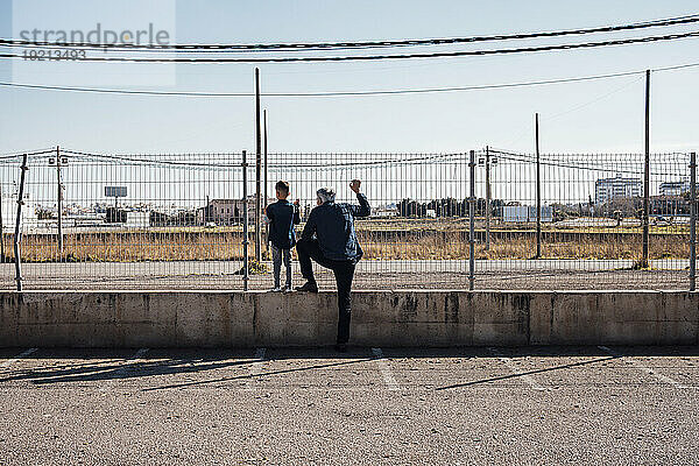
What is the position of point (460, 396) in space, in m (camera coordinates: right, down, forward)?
(1.05, 1.55, 7.57)

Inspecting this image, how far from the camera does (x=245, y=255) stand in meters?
10.2

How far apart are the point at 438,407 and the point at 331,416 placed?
1016 millimetres

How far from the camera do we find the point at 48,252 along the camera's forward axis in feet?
36.8

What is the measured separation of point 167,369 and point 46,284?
180 inches

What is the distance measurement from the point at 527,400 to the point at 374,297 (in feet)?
10.3

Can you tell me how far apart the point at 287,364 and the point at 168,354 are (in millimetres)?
1585

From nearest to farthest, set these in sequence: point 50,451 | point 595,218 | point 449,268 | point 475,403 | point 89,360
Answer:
point 50,451 < point 475,403 < point 89,360 < point 595,218 < point 449,268

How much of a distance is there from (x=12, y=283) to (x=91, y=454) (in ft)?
34.4

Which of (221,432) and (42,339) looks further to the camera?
(42,339)

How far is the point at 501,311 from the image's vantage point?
33.5 ft

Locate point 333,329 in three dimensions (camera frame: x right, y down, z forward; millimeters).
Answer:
(-199, 1217, 10133)

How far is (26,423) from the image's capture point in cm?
657

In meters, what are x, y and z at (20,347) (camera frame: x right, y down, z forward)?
(-4.11, 1.43, 10.00)

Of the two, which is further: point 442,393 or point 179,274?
point 179,274

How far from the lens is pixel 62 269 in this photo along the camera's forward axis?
11.8 meters

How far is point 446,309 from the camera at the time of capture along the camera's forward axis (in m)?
10.2

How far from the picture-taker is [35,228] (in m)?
10.8

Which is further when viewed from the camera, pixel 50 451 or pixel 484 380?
pixel 484 380

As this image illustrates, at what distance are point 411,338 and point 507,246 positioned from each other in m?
6.18

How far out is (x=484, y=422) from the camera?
6.64 m

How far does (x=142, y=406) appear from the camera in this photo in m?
7.20

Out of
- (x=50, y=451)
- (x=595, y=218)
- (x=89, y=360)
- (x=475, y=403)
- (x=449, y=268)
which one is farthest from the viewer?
(x=449, y=268)
